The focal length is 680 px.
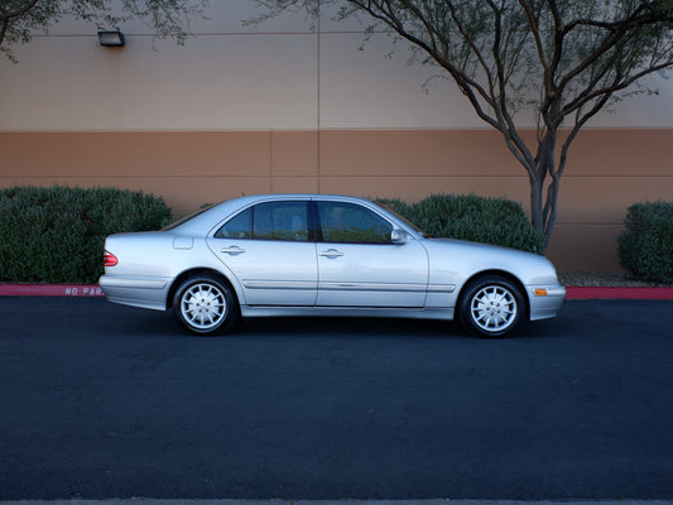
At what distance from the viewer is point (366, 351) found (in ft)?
20.8

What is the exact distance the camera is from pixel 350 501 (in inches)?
129

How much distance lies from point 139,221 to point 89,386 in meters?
5.73

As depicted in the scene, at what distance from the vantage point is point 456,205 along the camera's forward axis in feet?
34.8

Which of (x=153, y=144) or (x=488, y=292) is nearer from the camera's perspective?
(x=488, y=292)

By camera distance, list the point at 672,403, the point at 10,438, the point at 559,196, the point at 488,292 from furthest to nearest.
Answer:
1. the point at 559,196
2. the point at 488,292
3. the point at 672,403
4. the point at 10,438

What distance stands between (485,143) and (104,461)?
34.7 ft

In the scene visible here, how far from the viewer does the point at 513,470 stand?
11.9ft

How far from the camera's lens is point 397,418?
443 cm

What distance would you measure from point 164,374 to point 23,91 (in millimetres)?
9983

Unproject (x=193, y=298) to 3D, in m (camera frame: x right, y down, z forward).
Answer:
(-1.45, 0.47, 6.93)

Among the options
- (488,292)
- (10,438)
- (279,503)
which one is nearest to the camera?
(279,503)

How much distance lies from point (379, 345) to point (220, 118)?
7.85 meters

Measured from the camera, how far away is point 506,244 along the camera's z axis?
391 inches

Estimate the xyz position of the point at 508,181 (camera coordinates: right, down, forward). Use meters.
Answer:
(3.26, -1.36, 12.91)

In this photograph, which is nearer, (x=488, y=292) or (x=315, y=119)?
(x=488, y=292)

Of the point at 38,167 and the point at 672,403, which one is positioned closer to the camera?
the point at 672,403

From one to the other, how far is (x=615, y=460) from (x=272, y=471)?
6.21 feet

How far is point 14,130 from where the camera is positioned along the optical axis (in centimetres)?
1326

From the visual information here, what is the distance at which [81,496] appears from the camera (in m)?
3.31

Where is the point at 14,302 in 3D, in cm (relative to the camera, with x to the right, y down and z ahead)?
(-437, 68, 926)

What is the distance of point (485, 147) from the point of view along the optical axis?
12.9 metres

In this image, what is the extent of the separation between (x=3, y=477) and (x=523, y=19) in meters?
10.1
